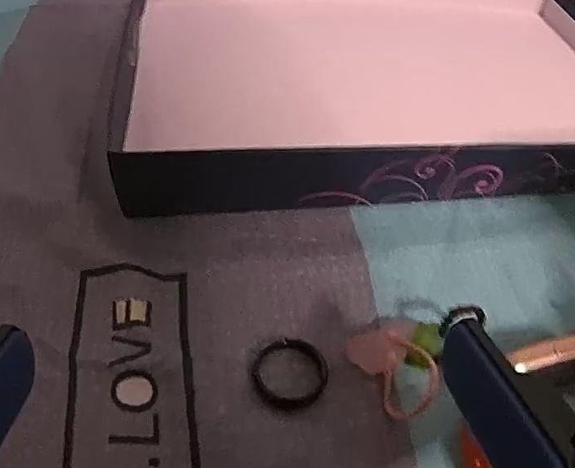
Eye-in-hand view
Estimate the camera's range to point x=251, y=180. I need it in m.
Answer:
0.177m
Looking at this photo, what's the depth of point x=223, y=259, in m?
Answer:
0.176m
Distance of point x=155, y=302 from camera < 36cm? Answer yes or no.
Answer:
Yes
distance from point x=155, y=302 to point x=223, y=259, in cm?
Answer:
2.9cm
